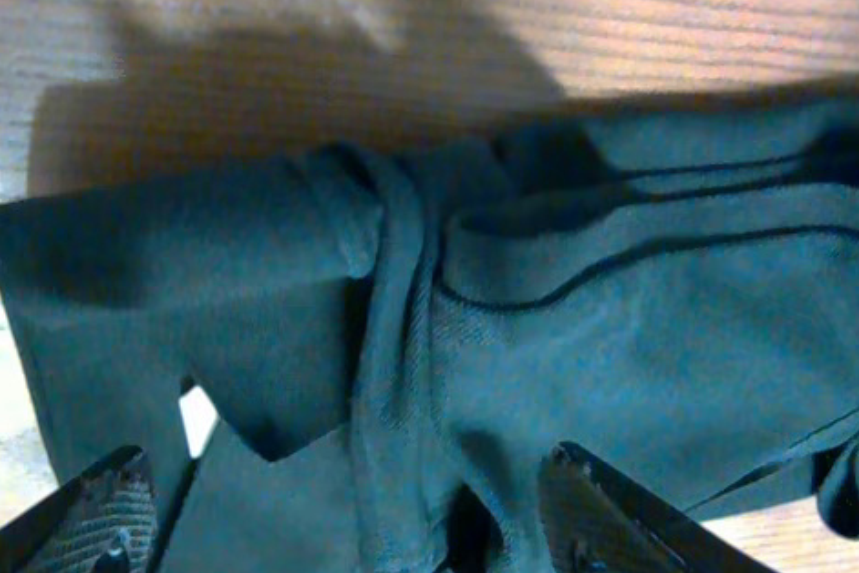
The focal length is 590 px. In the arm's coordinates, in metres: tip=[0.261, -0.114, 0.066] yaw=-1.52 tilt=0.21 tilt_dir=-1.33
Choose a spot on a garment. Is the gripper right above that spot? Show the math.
Garment: pixel (626, 283)
Spot straight below the gripper: (296, 303)
Offset right in the image ≈ 0.079 m
Offset up in the image ≈ 0.007 m
Image right, in the arm's axes = (cos(yaw), sin(yaw)) = (cos(-1.52), sin(-1.52)) = (0.051, -0.999)
Image up, in the arm's axes = (-sin(yaw), cos(yaw)) = (0.999, 0.051)
Move = offset right × image right + offset up × image up = 0.079 × (0.051, -0.999) + 0.007 × (0.999, 0.051) = (0.011, -0.079) m
Goal = tip + move = (0.261, -0.114) + (0.011, -0.079) = (0.272, -0.193) m
Distance to move = √(0.011² + (-0.079)²) = 0.080 m
Lined up (within 0.02 m)? 0.080 ≥ 0.02, so no
